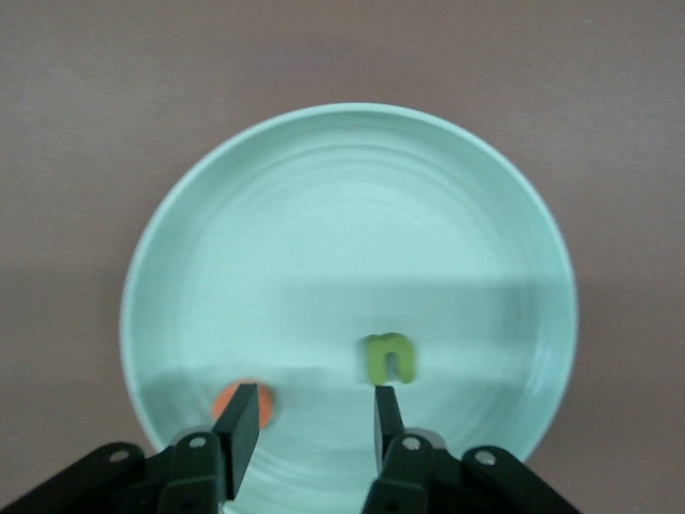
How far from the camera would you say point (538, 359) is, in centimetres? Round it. 20 centimetres
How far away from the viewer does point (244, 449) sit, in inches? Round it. 6 inches
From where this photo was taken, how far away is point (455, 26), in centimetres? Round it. 19 centimetres
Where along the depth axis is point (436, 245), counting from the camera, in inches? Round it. 8 inches
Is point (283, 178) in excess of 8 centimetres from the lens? Yes
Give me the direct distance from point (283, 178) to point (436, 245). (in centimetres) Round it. 8 centimetres
